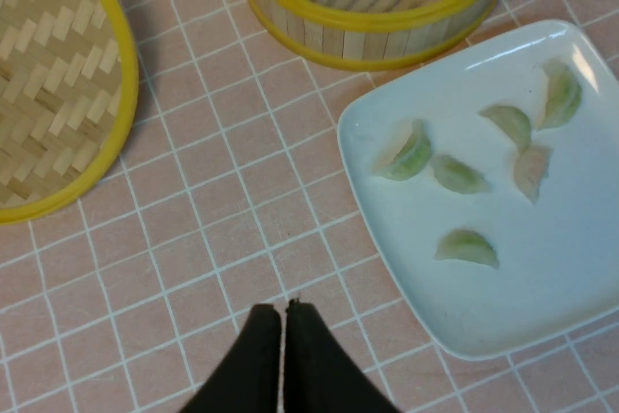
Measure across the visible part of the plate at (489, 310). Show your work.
True size ≈ 24.1 cm
Edge pixels: (454, 54), (567, 328)
Size in the image = √((567 - 454)² + (328 - 54)²) = 296 px
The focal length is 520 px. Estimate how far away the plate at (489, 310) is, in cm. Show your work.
Depth = focal length · true size / size in the image = 520 · 24.1 / 296 = 42.3 cm
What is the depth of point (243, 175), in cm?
46.2
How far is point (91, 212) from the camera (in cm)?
46.5
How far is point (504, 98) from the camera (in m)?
0.451
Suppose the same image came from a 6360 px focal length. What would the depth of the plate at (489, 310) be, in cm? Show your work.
Depth = focal length · true size / size in the image = 6360 · 24.1 / 296 = 517.8 cm
